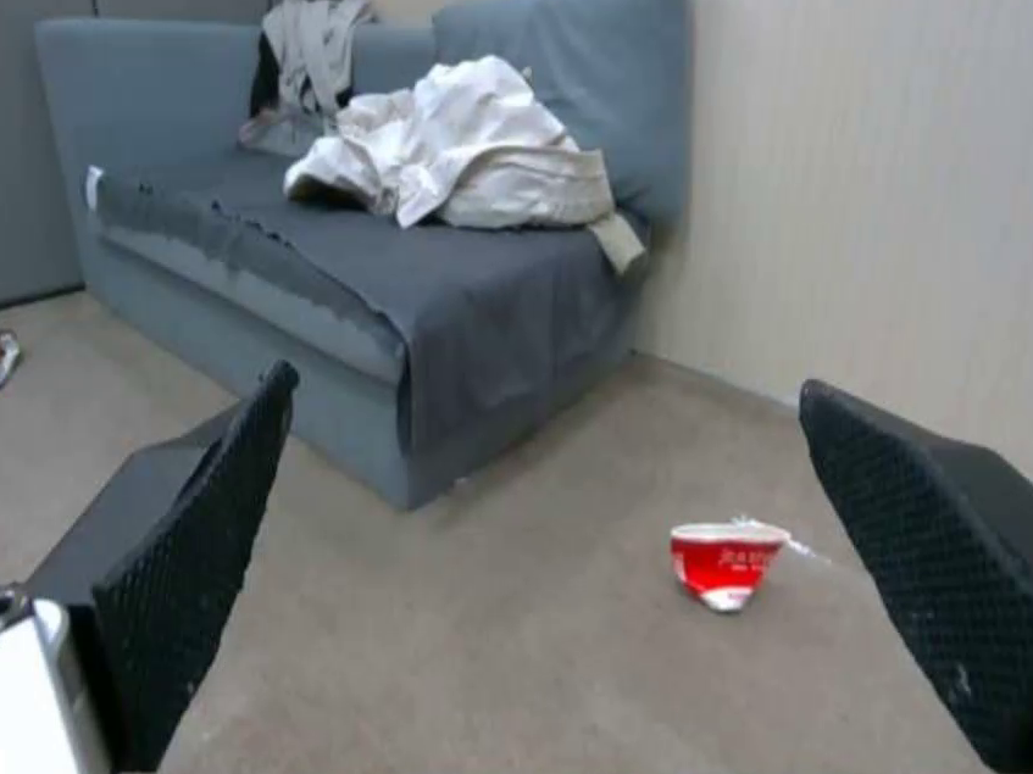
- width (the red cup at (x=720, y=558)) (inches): 4.8
